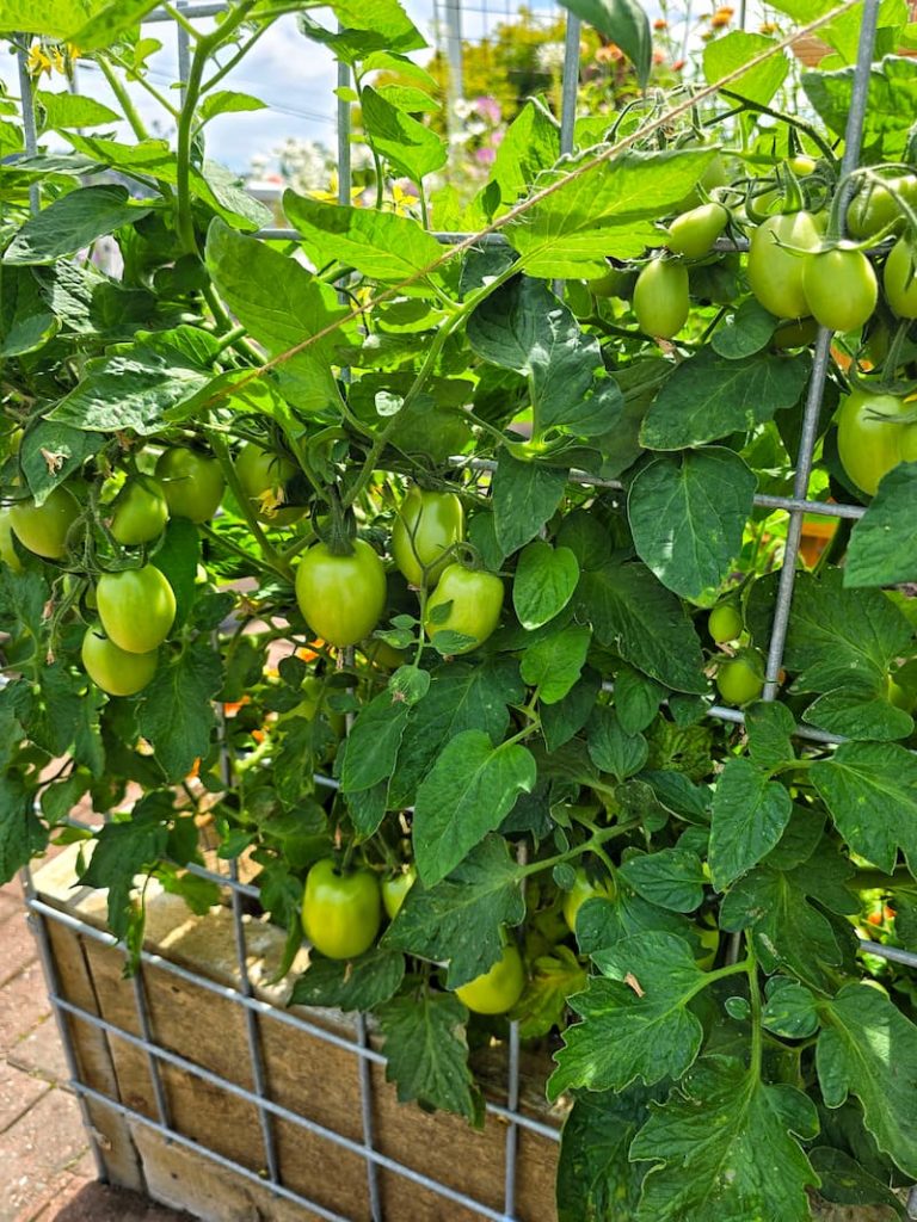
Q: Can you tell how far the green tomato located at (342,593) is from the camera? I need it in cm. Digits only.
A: 100.6
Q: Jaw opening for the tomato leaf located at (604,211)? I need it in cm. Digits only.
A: 6.0
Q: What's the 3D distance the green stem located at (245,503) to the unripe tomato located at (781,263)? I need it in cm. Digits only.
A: 39.8
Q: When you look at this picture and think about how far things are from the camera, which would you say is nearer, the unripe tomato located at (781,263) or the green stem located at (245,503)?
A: unripe tomato
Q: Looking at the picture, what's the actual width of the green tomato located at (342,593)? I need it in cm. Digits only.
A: 5.5
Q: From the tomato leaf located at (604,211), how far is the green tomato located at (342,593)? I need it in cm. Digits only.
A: 29.2
